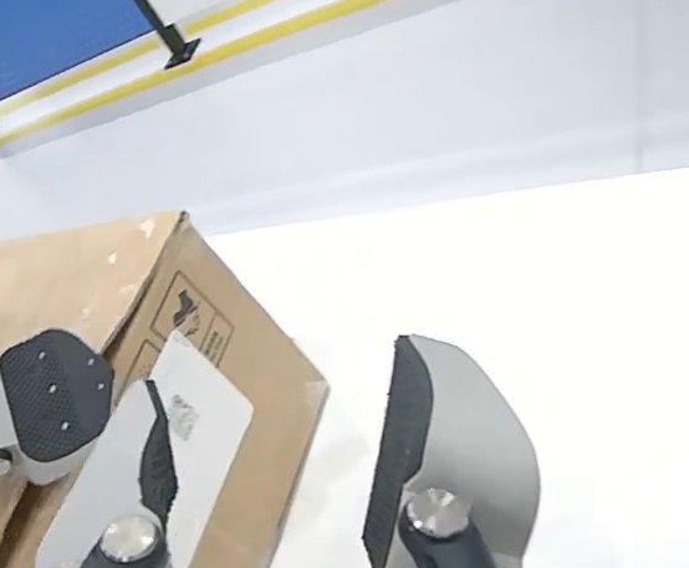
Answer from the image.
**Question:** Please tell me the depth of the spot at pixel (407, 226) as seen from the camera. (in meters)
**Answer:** Its depth is about 0.446 meters.

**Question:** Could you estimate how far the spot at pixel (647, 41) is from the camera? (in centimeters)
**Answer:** Around 137.6 centimeters.

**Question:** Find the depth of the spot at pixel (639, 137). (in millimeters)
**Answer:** Around 1218 millimeters.

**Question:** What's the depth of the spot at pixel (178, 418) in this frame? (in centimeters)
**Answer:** Roughly 27.8 centimeters from the viewpoint.

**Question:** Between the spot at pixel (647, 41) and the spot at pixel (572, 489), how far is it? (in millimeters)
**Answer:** 1354 millimeters

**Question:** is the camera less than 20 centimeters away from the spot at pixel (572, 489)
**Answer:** No

